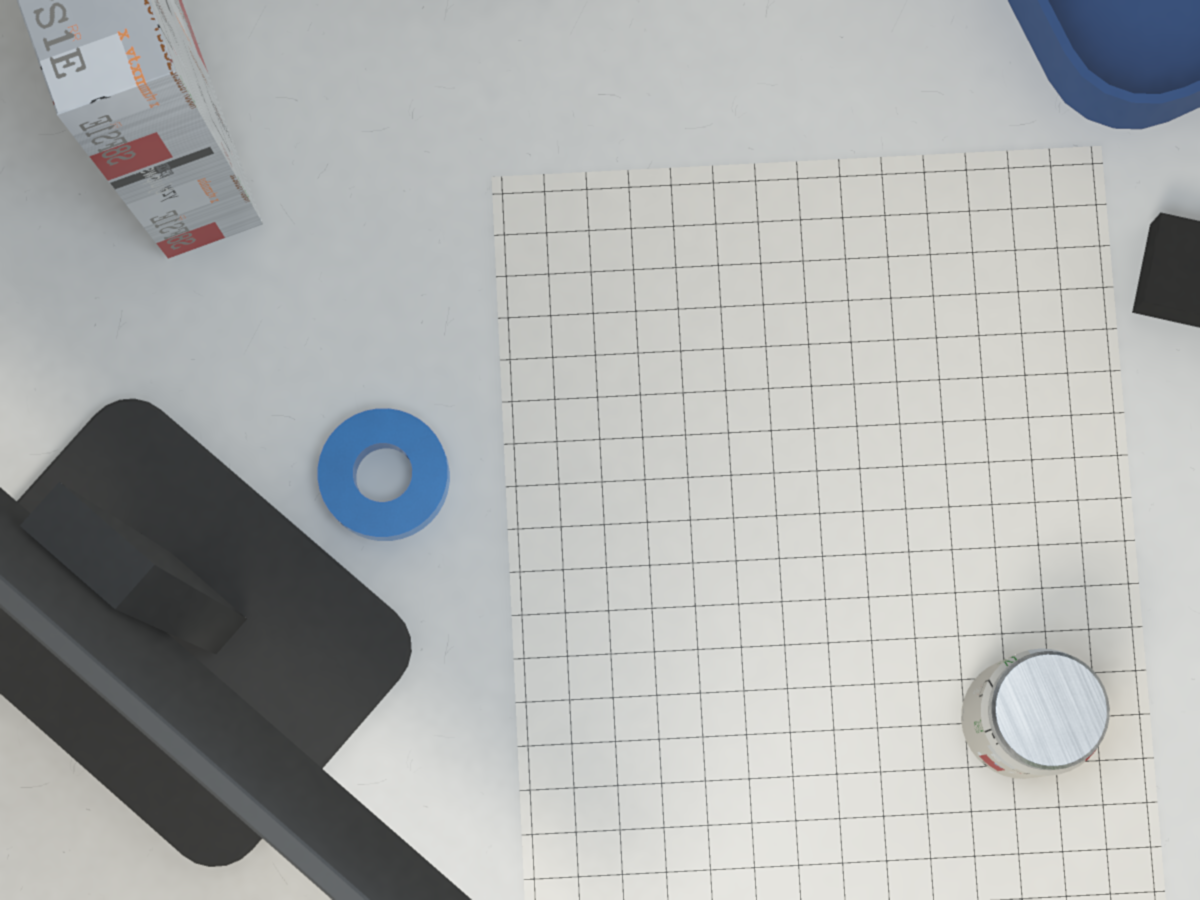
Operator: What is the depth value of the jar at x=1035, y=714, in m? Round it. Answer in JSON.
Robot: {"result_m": 1.2}
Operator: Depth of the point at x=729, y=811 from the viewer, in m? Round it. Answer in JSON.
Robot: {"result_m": 1.3}
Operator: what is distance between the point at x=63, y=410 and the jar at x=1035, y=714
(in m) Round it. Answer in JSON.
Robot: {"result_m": 0.5}
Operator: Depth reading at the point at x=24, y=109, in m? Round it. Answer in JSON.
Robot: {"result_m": 1.4}
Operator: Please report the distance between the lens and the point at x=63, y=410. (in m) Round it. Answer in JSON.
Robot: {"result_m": 1.3}
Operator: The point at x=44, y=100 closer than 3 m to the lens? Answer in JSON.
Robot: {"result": true}
